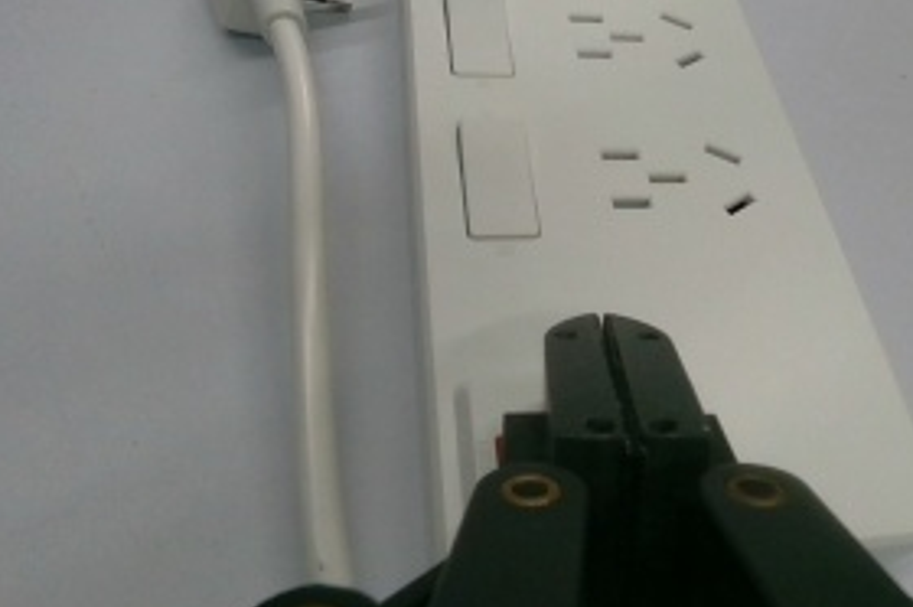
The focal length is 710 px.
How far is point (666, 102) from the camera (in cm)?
15.7
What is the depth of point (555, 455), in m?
0.079
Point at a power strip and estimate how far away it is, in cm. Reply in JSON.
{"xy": [617, 190], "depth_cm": 14.2}
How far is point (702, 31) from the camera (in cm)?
17.2
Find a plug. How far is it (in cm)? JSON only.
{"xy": [236, 21], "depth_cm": 17.8}
